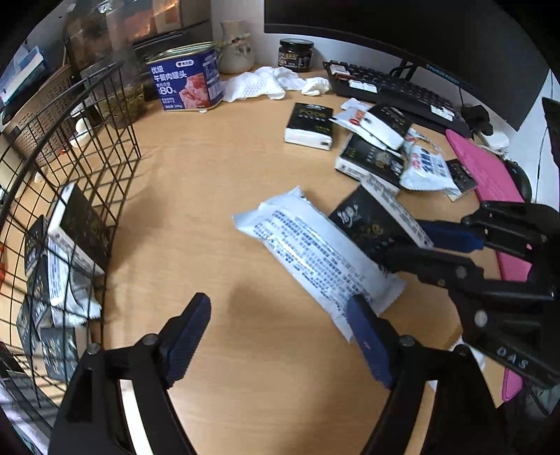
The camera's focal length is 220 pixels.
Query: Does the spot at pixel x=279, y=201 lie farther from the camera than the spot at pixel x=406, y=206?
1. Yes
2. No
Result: 2
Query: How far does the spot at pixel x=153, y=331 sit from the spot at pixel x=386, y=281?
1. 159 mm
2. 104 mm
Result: 1
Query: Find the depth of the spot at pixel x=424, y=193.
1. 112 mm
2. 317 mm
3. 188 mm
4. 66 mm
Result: 3
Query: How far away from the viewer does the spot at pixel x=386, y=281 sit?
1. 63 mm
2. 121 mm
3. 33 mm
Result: 2
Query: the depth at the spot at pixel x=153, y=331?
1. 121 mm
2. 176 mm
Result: 1
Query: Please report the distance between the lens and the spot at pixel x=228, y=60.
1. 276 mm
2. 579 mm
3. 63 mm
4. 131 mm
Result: 1
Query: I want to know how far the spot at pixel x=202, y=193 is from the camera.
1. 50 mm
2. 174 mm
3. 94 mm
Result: 2
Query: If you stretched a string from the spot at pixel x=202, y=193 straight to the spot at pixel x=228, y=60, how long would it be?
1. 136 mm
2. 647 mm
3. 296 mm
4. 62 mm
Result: 3
